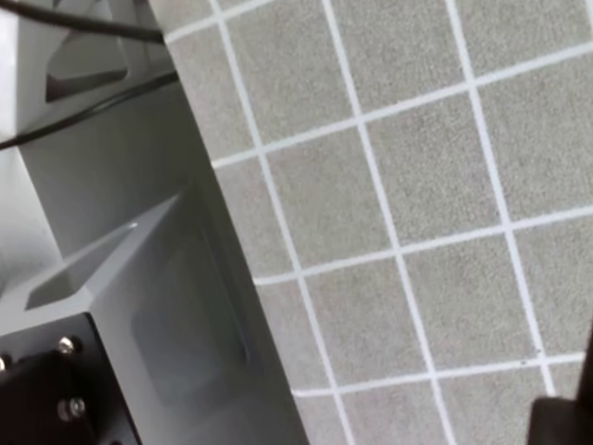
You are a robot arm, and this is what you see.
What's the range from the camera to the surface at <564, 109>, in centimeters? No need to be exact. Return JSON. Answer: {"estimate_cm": 21}
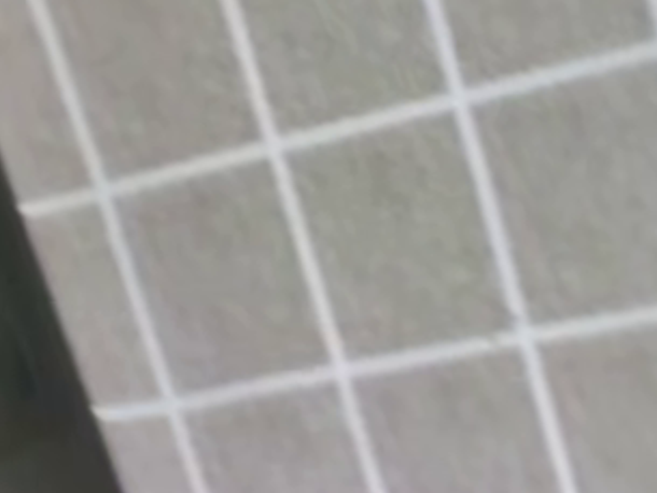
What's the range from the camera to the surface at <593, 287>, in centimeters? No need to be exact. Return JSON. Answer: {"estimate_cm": 24}
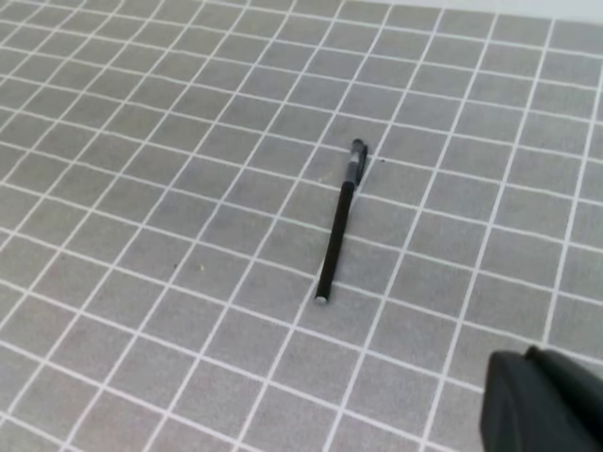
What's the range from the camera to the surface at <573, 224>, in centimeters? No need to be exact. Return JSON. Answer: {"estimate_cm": 37}
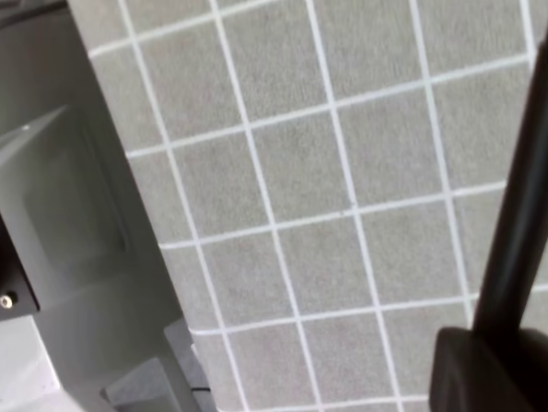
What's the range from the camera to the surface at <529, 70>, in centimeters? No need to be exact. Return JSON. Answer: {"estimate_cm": 21}
